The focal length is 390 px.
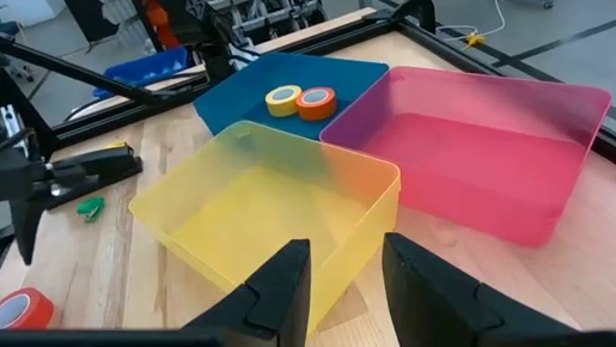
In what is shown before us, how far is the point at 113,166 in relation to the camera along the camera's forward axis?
588 mm

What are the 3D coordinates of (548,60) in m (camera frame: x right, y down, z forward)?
(1.386, -0.652, 2.238)

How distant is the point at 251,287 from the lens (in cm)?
7.2

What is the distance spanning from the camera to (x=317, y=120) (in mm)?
603

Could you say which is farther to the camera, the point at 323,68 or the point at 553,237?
the point at 323,68

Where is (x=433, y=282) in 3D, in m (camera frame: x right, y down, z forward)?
(0.024, 0.021, 0.073)

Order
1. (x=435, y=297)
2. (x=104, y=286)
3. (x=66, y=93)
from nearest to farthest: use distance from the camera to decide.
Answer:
(x=435, y=297) → (x=104, y=286) → (x=66, y=93)

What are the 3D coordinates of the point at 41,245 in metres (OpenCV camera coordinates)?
(-0.364, 0.099, 0.523)

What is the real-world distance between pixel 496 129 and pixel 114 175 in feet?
1.802

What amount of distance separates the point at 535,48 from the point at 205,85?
2.341m

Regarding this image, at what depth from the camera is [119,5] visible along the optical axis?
8.002 feet

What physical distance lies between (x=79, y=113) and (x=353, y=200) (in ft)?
2.186

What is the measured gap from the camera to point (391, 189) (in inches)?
14.15

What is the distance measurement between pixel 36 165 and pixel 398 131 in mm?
417

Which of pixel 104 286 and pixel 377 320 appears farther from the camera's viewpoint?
pixel 104 286

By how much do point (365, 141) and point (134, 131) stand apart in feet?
1.488

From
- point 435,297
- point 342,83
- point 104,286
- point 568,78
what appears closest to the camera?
point 435,297

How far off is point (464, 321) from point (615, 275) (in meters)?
0.345

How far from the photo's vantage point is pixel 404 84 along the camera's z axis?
54.0cm

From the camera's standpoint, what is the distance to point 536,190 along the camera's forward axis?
0.397 m

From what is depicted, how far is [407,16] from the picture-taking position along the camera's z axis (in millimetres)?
791

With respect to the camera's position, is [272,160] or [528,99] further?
[272,160]

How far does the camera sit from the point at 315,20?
2350mm
